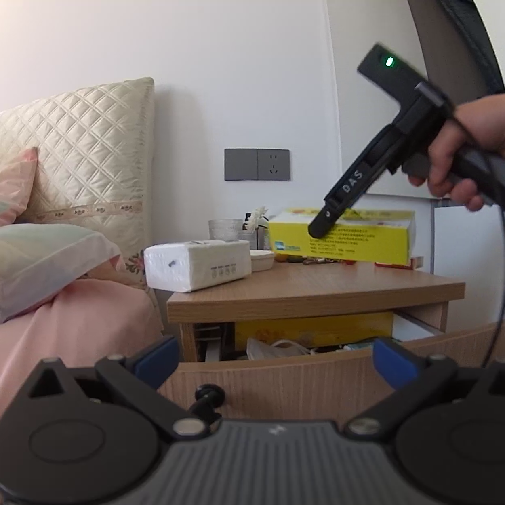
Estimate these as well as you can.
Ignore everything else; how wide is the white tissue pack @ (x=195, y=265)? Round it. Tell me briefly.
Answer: About 6 centimetres across.
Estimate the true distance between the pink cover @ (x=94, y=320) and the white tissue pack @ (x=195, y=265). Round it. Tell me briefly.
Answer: 16 centimetres or so.
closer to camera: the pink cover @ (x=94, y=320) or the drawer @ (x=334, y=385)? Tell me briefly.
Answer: Going with the drawer.
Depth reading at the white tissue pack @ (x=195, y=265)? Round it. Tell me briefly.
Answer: Somewhere near 34 centimetres.
